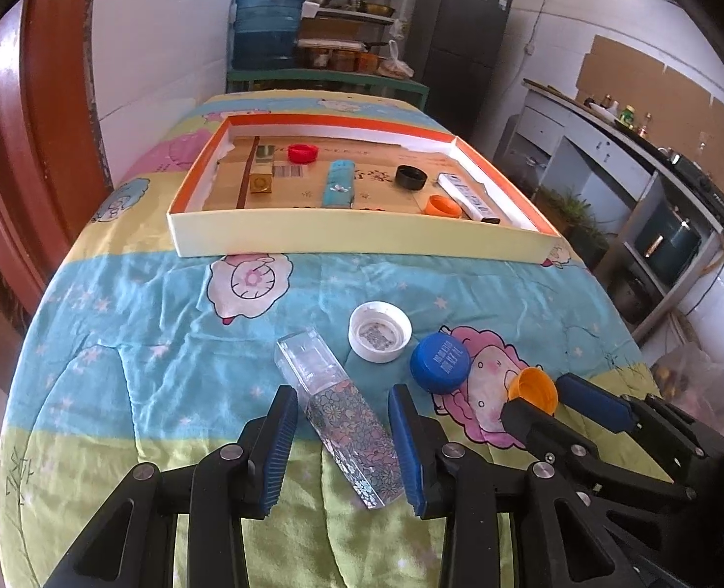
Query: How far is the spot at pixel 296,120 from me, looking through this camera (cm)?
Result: 31.9 centimetres.
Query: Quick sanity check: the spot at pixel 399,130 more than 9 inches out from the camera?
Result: Yep.
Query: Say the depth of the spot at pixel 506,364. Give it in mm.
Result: 160 millimetres.
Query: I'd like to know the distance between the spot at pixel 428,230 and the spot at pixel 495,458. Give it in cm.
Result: 14.3 centimetres.
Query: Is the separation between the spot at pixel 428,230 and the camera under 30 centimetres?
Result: Yep.
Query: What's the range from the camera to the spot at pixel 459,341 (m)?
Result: 0.151 metres.
